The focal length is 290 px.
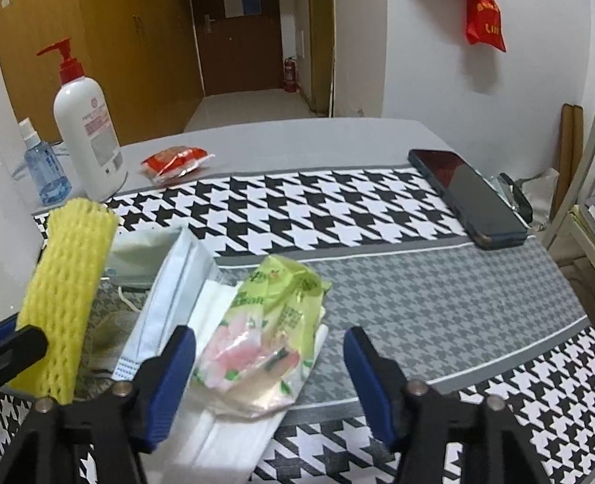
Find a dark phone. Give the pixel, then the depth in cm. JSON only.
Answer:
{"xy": [466, 195], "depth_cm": 25.8}

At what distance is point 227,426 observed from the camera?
3.87 inches

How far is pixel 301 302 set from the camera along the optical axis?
0.416 feet

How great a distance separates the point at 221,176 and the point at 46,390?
26.0cm

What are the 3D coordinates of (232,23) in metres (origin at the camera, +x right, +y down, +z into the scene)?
(-0.700, -2.643, 2.685)

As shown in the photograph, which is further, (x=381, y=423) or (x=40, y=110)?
(x=40, y=110)

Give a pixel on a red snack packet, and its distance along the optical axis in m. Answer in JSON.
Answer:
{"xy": [174, 162], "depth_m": 0.284}

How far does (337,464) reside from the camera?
11.1 cm

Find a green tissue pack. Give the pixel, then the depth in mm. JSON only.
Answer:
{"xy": [268, 312], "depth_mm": 113}

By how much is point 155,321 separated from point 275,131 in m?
0.329

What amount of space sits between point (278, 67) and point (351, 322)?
3.753 m

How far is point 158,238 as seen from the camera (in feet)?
0.509

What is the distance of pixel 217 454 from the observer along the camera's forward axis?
90 millimetres

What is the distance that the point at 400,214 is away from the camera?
251 mm

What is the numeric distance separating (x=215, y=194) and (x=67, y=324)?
0.195m

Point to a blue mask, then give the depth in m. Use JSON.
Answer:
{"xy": [169, 294], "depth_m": 0.130}

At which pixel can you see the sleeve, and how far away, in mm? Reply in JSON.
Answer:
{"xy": [70, 284], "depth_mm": 107}

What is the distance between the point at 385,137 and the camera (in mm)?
377

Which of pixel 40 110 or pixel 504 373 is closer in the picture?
pixel 504 373

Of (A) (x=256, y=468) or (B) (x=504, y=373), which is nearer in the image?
(A) (x=256, y=468)

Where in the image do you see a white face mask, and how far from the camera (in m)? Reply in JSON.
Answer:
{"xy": [217, 454], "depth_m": 0.090}

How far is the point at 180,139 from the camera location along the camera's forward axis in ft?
1.272

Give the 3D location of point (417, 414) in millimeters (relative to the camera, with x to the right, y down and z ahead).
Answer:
(33, 45, 63)
